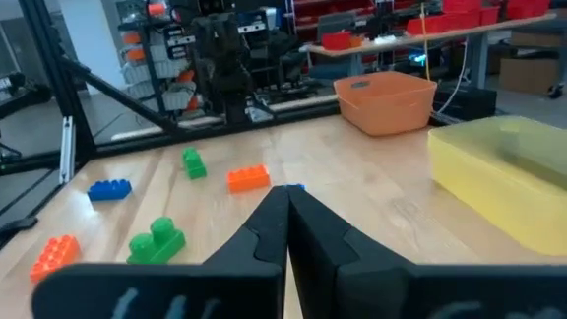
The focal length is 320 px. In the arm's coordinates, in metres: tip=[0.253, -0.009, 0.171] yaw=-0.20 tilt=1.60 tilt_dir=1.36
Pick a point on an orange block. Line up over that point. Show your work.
Orange block: at (60, 253)
Spot straight below the gripper: below the picture
Gap right in the picture ≈ -0.266 m
Gap up in the picture ≈ 0.212 m
Picture right, in the arm's axes = (cos(yaw), sin(yaw)) = (cos(-0.20), sin(-0.20)) = (0.980, -0.199)
Picture up, in the arm's axes = (-sin(yaw), cos(yaw)) = (0.199, 0.980)
Move = gap right × picture right + gap up × picture up = -0.266 × (0.980, -0.199) + 0.212 × (0.199, 0.980) = (-0.218, 0.261) m
Goal = tip + move = (0.253, -0.009) + (-0.218, 0.261) = (0.035, 0.252) m
Length of the move = √((-0.218)² + 0.261²) = 0.340 m
Lined up before moving (within 0.02 m)? 0.340 ≥ 0.02, so no
